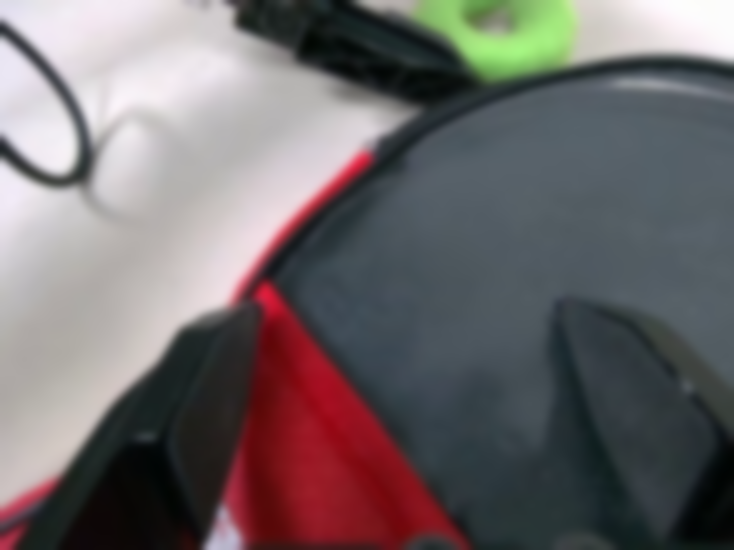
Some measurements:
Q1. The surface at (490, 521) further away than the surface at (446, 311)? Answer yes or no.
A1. No.

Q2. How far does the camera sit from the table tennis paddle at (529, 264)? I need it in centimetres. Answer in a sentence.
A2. The scene depth at the table tennis paddle at (529, 264) is 11.1 cm.

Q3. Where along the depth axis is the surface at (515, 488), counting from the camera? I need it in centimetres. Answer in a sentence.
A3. The depth of the surface at (515, 488) is 8.8 cm.

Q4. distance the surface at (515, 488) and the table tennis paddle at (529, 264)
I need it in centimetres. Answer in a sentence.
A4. A straight line from the surface at (515, 488) to the table tennis paddle at (529, 264) would be 5.2 cm long.

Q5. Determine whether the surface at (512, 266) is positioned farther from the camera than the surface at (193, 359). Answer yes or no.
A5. Yes.

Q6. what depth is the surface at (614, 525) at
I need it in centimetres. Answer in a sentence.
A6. The camera is separated from the surface at (614, 525) by 8.2 cm.

